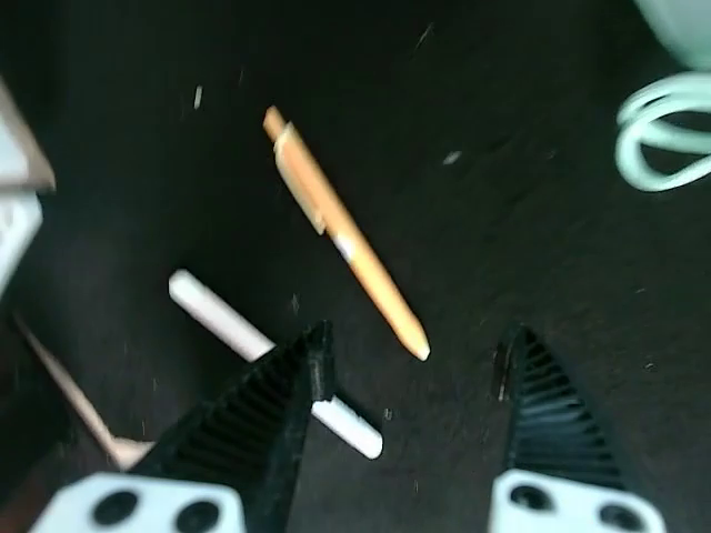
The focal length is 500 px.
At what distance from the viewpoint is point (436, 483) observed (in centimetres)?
30.0

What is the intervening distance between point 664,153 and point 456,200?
0.120 metres

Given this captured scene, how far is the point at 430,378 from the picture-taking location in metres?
0.288

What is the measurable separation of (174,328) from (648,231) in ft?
0.889

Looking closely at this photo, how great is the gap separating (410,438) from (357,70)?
0.675 ft

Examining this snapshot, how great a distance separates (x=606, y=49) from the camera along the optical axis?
270 millimetres

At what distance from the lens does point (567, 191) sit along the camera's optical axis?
28.0 cm

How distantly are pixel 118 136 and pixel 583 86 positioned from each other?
9.57 inches

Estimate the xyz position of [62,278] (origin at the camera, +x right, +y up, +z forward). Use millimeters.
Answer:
(-147, -10, 257)

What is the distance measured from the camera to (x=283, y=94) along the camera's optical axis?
0.831 ft

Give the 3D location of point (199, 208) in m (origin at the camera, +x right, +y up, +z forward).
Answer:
(-0.078, 0.026, 0.258)

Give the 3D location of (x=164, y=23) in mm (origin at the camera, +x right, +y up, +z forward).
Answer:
(-89, 113, 241)

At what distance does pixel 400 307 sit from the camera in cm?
27.7

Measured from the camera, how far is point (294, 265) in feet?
0.882

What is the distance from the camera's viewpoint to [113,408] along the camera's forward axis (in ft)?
0.896

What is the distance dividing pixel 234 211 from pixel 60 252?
8.9 cm

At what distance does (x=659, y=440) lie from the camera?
0.315 meters
